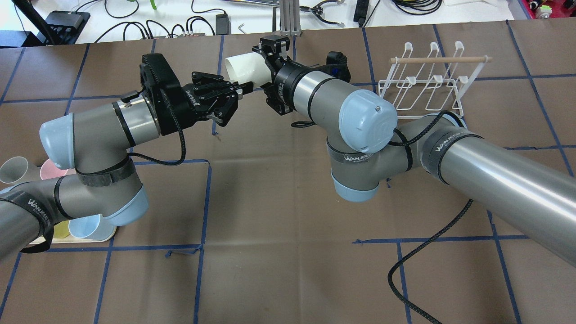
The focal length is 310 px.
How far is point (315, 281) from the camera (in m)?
0.744
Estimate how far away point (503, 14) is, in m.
1.157
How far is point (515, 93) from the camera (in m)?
0.936
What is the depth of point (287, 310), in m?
0.723
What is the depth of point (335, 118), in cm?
42.0
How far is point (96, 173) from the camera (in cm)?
47.6
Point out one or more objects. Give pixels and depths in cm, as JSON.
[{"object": "black power adapter", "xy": [223, 24], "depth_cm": 119.8}, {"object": "aluminium frame post", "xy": [290, 27], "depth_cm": 103.6}]
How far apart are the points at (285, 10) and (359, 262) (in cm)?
76.9
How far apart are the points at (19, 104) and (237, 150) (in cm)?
76.0
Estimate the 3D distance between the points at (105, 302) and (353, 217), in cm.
63.9
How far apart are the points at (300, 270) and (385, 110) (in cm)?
49.8
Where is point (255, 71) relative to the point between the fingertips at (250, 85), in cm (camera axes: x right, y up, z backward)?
1.1, 2.3, 1.0
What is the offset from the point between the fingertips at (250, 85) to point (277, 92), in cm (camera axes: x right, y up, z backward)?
5.4, -2.8, 6.6
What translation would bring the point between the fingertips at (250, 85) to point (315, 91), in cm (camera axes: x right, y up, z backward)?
11.1, -4.3, 14.1
